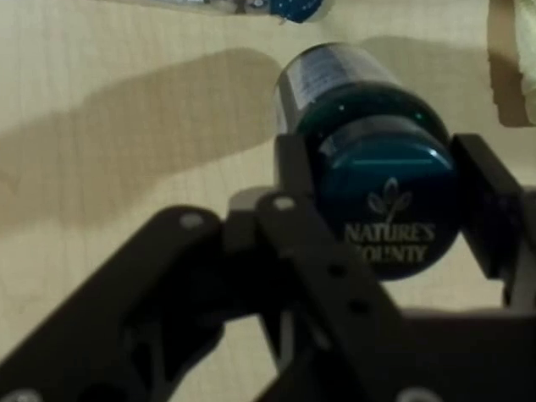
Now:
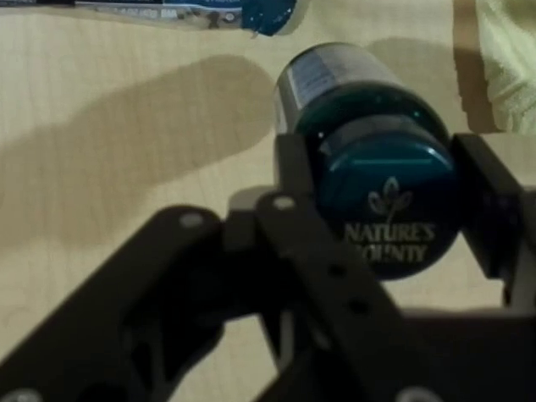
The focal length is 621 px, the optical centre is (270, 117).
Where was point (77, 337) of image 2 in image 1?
on the gripper
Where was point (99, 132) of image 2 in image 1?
[119, 119]
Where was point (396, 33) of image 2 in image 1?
[429, 22]
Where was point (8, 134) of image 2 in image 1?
[25, 120]
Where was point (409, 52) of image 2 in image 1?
[441, 42]
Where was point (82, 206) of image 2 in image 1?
[100, 194]
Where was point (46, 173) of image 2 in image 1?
[63, 160]
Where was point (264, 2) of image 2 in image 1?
out of view
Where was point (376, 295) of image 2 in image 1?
on the gripper
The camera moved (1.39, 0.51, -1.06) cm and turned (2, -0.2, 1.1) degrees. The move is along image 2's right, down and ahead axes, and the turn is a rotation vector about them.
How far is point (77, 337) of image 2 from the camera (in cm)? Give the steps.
Same point in image 1: it moves with the camera, so can't triangulate
Depth by eye ≈ 8.8 cm
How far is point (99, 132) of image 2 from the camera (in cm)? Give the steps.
Same point in image 1: (119, 119)
Lens distortion: small
Without the rotation = (119, 119) rotated by (-2, 0.2, -1.1) degrees = (121, 144)
Disparity in x = 121 - 99 = 22 px
Pixels from centre = 121 - 270 = -149 px
Depth = (focal length * move right - pixels from centre * move ahead) / disparity = (621 * 1.39 - (-149) * (-1.06)) / 22 = (863.19 - 157.94) / 22 = 705.25 / 22 = 32.1 cm
